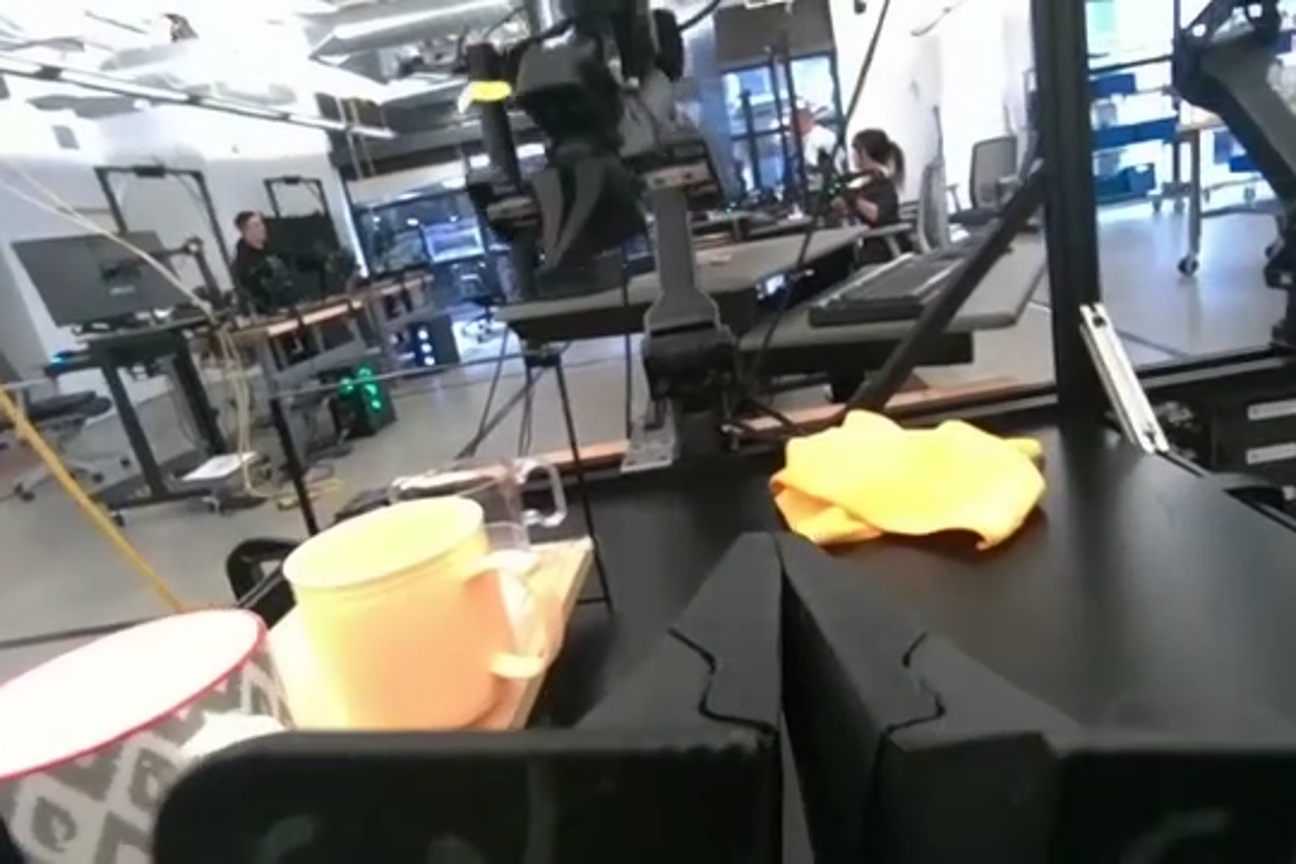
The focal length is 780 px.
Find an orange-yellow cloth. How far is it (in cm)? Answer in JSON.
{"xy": [877, 478], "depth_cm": 56.3}
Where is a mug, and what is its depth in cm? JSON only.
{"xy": [397, 577], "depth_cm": 31.1}
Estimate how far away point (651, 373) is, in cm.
73.3
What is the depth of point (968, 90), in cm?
425.2
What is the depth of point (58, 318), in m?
3.435
